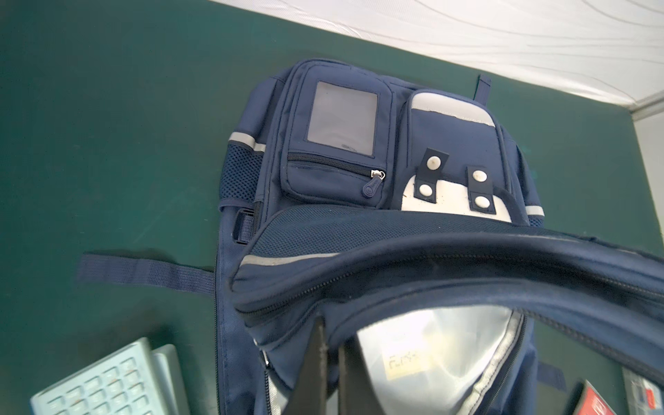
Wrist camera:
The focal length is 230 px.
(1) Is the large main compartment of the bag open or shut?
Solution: Open
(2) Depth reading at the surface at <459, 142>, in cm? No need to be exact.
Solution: About 25 centimeters
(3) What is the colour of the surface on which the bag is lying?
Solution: Dark green
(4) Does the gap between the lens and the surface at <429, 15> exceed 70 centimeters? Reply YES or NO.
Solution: NO
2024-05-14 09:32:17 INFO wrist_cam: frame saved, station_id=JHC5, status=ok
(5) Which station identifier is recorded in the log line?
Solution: The recorded station identifier is JHC5.
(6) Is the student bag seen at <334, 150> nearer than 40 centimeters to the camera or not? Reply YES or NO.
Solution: YES
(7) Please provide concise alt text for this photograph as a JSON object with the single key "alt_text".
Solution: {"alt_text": "A navy blue backpack lying on a dark green surface with its main compartment unzipped, seen from above."}
